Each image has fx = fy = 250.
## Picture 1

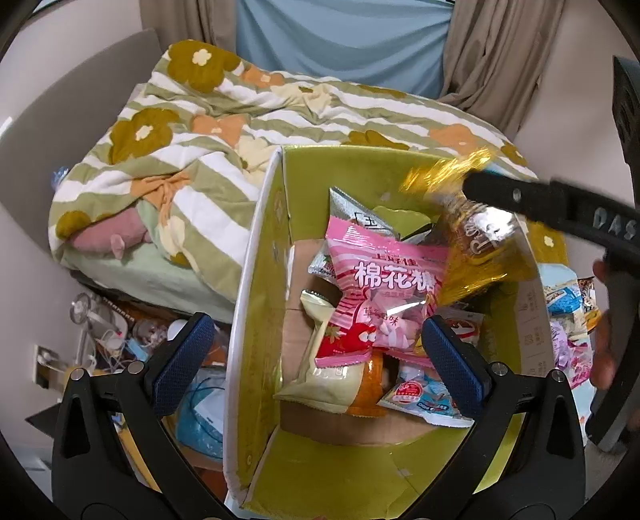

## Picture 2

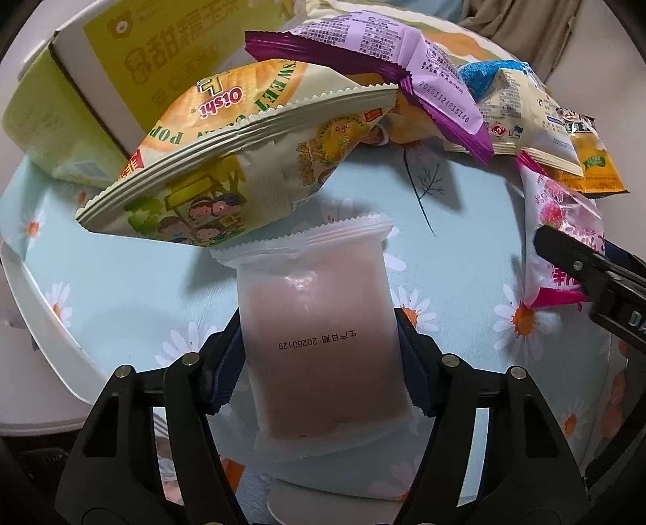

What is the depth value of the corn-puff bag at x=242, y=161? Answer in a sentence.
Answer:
The photo places the corn-puff bag at x=242, y=161 at a depth of 83 mm.
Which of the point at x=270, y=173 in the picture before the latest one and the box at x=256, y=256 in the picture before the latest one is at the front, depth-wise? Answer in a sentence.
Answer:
Measured from the camera, the closer of the point at x=270, y=173 in the picture before the latest one and the box at x=256, y=256 in the picture before the latest one is the box at x=256, y=256 in the picture before the latest one.
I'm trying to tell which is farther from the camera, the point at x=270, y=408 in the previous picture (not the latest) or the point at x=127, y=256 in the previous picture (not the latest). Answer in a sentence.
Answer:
Of the point at x=270, y=408 in the previous picture (not the latest) and the point at x=127, y=256 in the previous picture (not the latest), the camera is farther from the point at x=127, y=256 in the previous picture (not the latest).
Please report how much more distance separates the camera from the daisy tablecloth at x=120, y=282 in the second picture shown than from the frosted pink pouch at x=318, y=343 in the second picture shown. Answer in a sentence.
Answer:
The depth gap between the frosted pink pouch at x=318, y=343 in the second picture shown and the farther daisy tablecloth at x=120, y=282 in the second picture shown is 29 mm.
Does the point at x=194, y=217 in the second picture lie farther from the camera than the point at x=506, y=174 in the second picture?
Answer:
nope
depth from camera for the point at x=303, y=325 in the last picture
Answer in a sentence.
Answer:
Looking through the camera, the point at x=303, y=325 in the last picture is about 103 mm away.
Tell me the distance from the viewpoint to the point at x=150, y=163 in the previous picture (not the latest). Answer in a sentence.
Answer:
The range from the camera to the point at x=150, y=163 in the previous picture (not the latest) is 521 mm.
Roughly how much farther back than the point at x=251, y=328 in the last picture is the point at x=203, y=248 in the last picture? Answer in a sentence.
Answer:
The depth of the point at x=203, y=248 in the last picture exceeds that of the point at x=251, y=328 in the last picture by 38 mm.
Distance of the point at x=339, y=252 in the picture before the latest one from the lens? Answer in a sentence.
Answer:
The range from the camera to the point at x=339, y=252 in the picture before the latest one is 185 mm.
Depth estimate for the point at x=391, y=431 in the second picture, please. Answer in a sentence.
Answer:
Measured from the camera, the point at x=391, y=431 in the second picture is 104 mm away.
